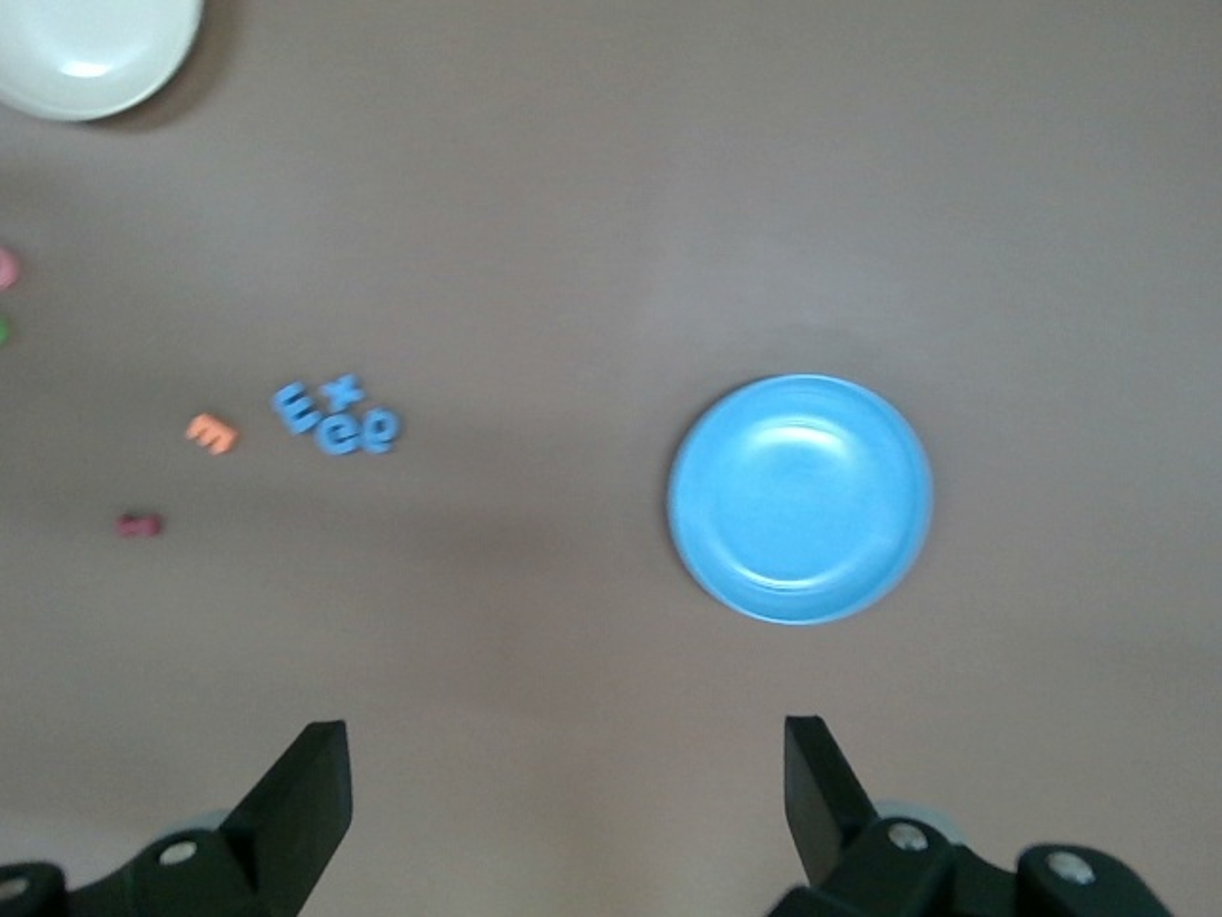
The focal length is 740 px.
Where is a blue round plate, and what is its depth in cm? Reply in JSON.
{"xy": [799, 478], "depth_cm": 58.9}
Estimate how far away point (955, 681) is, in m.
0.614
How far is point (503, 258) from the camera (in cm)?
57.4
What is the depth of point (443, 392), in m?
0.590
